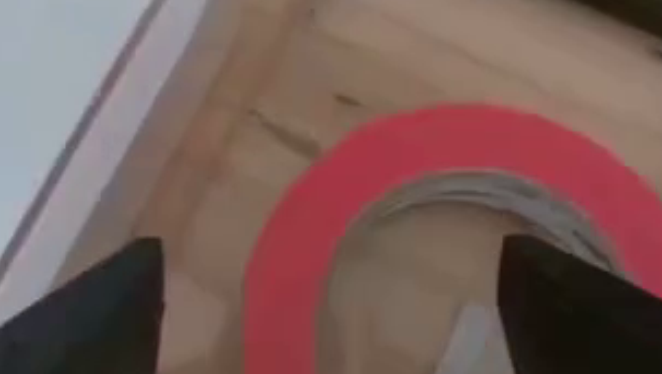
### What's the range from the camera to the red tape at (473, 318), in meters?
0.199 m.

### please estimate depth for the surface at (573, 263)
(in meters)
0.098 m.

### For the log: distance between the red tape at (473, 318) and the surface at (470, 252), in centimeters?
1.8 cm.

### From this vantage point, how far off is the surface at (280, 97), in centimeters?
20.9 cm.

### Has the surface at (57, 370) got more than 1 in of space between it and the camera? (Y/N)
Y.

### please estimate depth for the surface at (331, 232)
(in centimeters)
17.5 cm.

